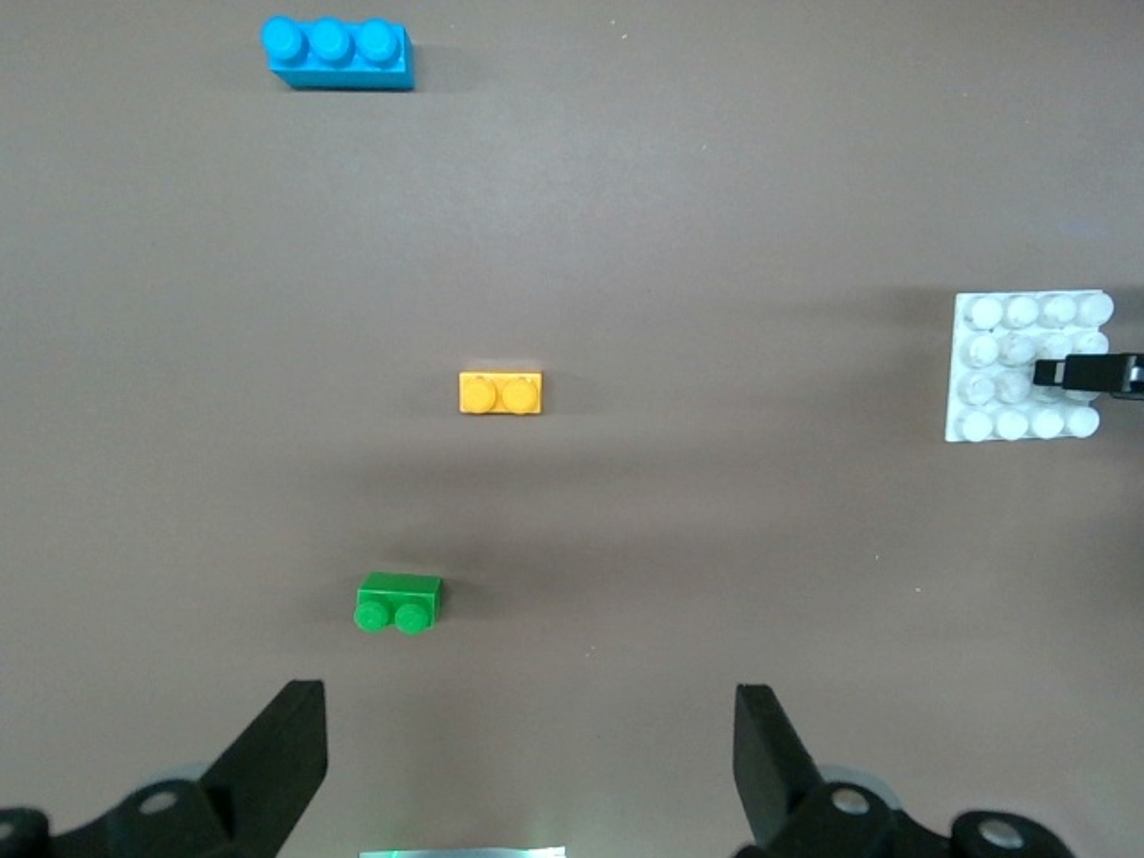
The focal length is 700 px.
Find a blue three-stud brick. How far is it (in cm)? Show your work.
Pixel: (324, 54)
Edges: (267, 52), (413, 52)
Size in pixels = 413 - 267 = 146 px
Physical size ~ 9.9 cm
Distance from the camera = focal length * physical size / size in pixels = 700 * 9.9 / 146 = 47.5 cm
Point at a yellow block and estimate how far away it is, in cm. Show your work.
Pixel: (487, 392)
Edges: (460, 393), (540, 393)
Size in pixels = 540 - 460 = 80 px
Physical size ~ 6.1 cm
Distance from the camera = focal length * physical size / size in pixels = 700 * 6.1 / 80 = 53.4 cm
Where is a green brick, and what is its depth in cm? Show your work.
Pixel: (390, 599)
Edges: (359, 601), (439, 605)
Size in pixels = sqrt((439 - 359)**2 + (605 - 601)**2) = 80 px
Physical size ~ 6.4 cm
Distance from the camera = focal length * physical size / size in pixels = 700 * 6.4 / 80 = 56.0 cm
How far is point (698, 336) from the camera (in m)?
0.575
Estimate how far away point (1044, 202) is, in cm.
56.7
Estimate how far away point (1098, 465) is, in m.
0.617
